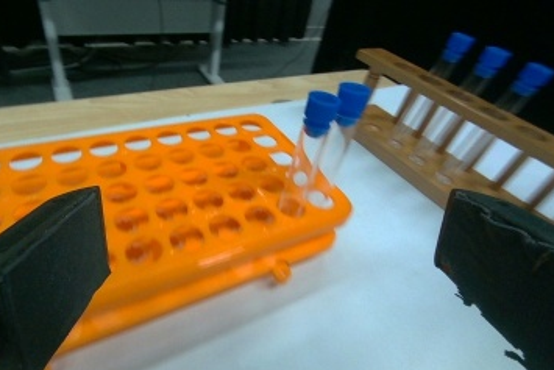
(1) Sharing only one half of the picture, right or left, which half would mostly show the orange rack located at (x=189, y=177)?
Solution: Left
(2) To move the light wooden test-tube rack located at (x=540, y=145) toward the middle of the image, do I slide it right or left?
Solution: Left
